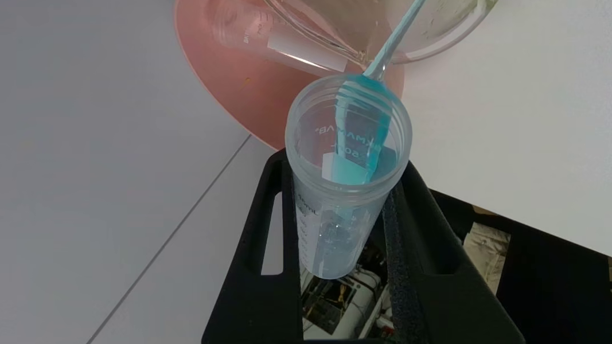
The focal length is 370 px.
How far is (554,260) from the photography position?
0.772 metres

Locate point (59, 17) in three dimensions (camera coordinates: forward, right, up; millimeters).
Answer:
(235, -157, 99)

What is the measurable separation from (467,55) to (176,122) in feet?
0.828

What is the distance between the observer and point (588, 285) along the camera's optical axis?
2.429ft

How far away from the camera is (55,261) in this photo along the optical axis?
289mm

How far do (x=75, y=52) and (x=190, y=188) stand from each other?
0.577 feet

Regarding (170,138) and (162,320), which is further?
(162,320)

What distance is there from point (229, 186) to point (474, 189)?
273 mm

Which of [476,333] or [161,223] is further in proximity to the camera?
[161,223]

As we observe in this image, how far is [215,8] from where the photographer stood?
23.4cm

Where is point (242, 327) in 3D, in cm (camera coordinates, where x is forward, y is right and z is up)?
(6.9, -1.2, -2.9)

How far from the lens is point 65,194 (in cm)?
27.7

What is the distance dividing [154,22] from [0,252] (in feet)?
0.656

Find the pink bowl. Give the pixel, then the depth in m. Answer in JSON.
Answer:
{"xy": [218, 79], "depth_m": 0.273}

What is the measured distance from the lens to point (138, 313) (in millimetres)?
388

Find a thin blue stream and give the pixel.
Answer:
[401,24]

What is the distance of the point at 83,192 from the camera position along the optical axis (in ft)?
0.950

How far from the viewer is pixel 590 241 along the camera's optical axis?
0.300 meters

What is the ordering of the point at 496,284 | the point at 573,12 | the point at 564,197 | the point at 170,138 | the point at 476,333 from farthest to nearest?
the point at 496,284, the point at 170,138, the point at 564,197, the point at 573,12, the point at 476,333
